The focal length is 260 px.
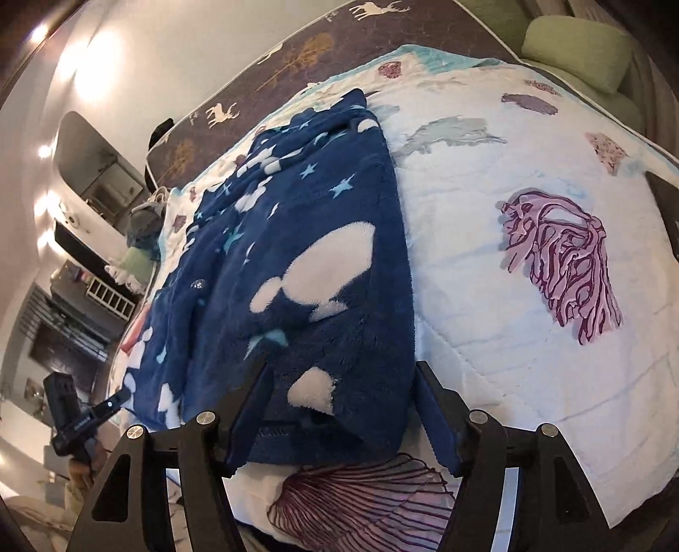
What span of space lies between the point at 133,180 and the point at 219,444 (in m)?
4.357

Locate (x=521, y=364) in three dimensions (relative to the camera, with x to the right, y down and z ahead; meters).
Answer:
(0.074, 0.028, 0.087)

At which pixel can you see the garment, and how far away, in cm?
[296,254], 17.1 cm

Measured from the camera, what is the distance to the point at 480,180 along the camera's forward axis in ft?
0.497

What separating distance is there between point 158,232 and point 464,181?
1.492 metres

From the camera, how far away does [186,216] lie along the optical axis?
1109 millimetres

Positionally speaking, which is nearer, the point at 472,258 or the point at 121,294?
the point at 472,258

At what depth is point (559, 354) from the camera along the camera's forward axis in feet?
0.257

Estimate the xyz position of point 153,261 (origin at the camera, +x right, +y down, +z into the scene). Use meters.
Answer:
(-1.055, -0.194, 1.183)

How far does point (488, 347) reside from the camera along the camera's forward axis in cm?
9.9

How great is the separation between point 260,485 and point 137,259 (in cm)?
151.1

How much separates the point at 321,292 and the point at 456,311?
0.228 ft

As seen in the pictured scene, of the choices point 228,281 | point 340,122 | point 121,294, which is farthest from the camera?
point 121,294

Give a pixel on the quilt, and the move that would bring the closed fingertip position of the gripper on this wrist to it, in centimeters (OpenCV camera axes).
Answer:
[509, 212], offset (9.9, -8.7, -0.3)

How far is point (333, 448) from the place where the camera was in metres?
0.102

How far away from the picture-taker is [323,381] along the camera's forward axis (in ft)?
0.357

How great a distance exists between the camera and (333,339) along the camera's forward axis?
0.119 meters

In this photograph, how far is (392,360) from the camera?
0.335ft

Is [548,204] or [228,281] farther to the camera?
[228,281]
